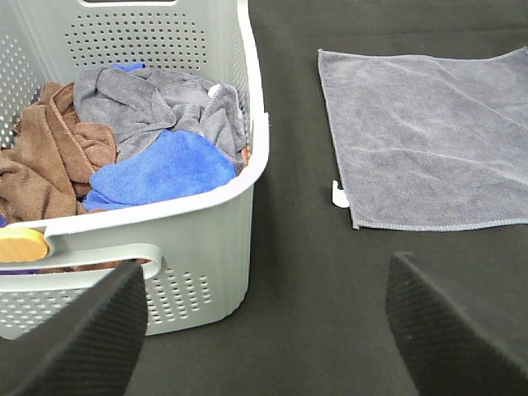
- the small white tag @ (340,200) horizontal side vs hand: Right
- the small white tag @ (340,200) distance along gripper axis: 31.8 cm
